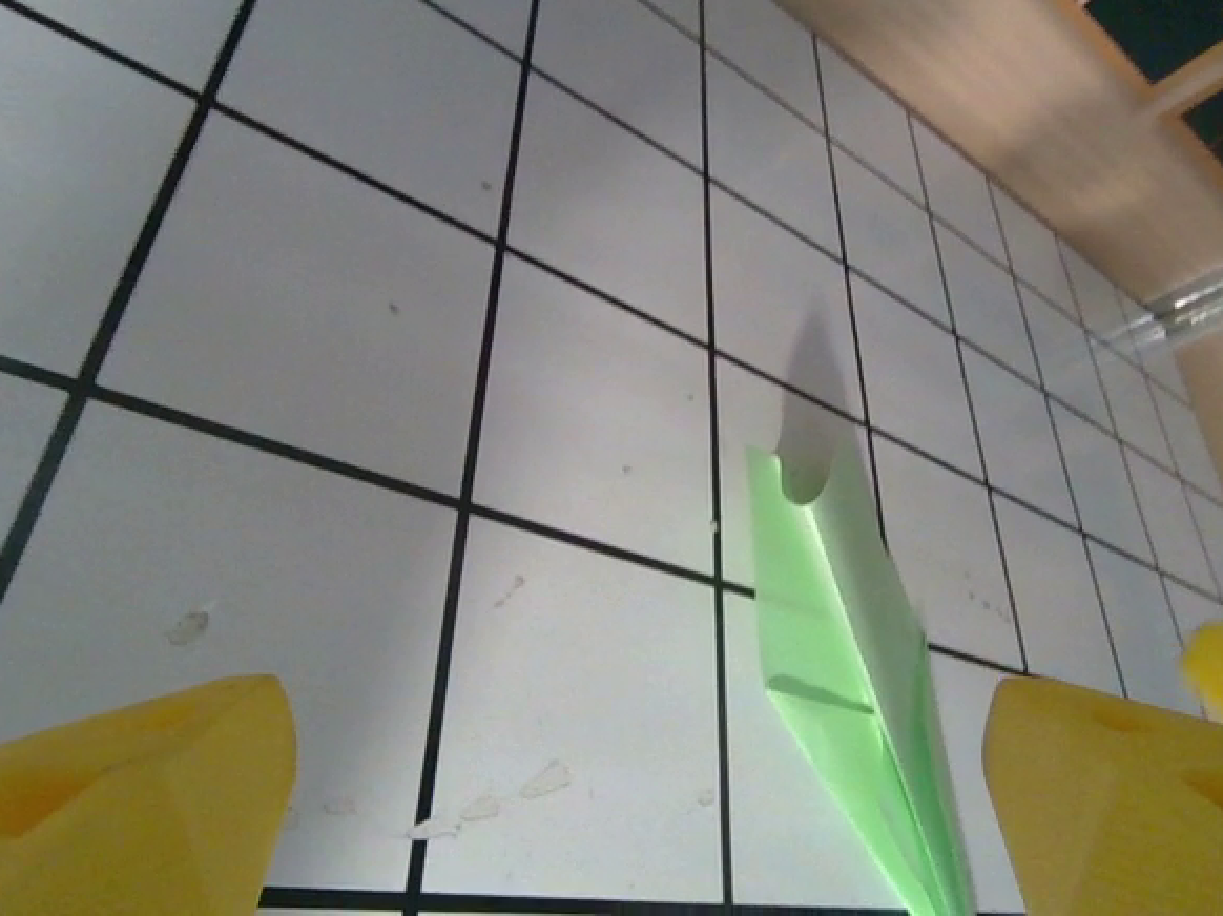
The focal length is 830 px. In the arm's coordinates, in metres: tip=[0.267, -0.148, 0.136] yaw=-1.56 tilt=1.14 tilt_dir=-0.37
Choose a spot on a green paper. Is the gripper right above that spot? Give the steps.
Green paper: at (841, 633)
Where the gripper would land: (264, 811)
Gap right in the picture ≈ 0.202 m
Gap up in the picture ≈ 0.076 m
Picture right, in the arm's axes = (cos(yaw), sin(yaw)) = (cos(-1.56), sin(-1.56)) = (0.011, -1.000)
Picture up, in the arm's axes = (-sin(yaw), cos(yaw)) = (1.000, 0.011)
Move = gap right × picture right + gap up × picture up = 0.202 × (0.011, -1.000) + 0.076 × (1.000, 0.011) = (0.078, -0.201) m
Goal = tip + move = (0.267, -0.148) + (0.078, -0.201) = (0.345, -0.349) m
Length of the move = √(0.078² + (-0.201)²) = 0.216 m
Lined up (within 0.02 m)? 0.216 ≥ 0.02, so no
